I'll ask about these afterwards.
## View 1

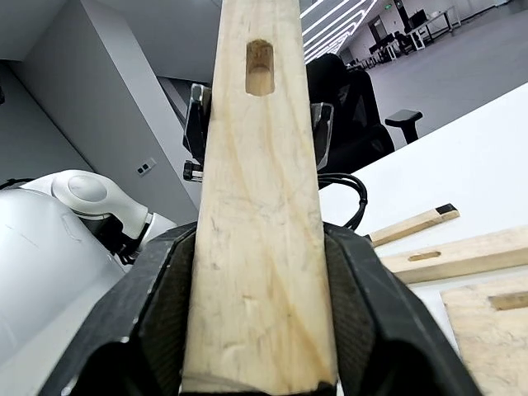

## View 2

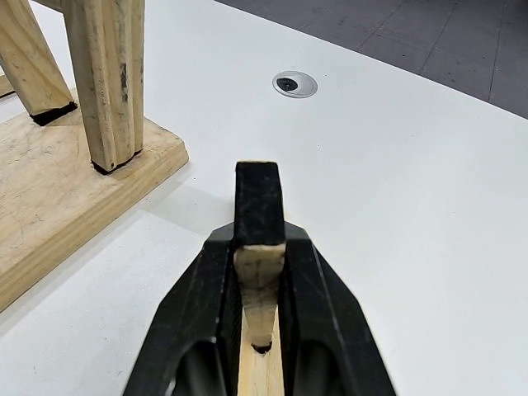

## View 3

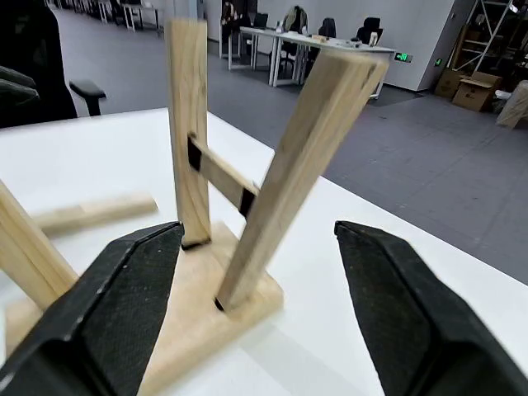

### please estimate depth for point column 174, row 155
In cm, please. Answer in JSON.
{"result_cm": 27.0}

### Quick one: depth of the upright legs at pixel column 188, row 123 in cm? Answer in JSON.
{"result_cm": 25.5}

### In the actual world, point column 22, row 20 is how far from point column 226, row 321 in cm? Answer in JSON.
{"result_cm": 136.0}

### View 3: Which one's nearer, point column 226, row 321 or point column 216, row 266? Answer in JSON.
{"result": "point column 226, row 321"}

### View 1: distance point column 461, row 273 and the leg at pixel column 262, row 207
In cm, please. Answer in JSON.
{"result_cm": 28.1}

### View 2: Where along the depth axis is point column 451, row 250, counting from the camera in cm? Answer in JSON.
{"result_cm": 20.1}

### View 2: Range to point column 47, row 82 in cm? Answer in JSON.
{"result_cm": 20.2}

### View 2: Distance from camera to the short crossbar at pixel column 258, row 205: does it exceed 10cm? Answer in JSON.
{"result": false}

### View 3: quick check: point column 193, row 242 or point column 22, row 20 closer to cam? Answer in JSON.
{"result": "point column 193, row 242"}

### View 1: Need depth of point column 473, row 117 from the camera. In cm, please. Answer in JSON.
{"result_cm": 54.0}

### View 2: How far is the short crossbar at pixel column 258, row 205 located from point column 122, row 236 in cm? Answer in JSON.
{"result_cm": 15.9}

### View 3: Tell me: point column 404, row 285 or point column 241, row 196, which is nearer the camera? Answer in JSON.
{"result": "point column 404, row 285"}

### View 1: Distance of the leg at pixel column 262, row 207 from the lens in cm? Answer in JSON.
{"result_cm": 8.2}

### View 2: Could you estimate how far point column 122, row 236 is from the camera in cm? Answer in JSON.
{"result_cm": 19.1}

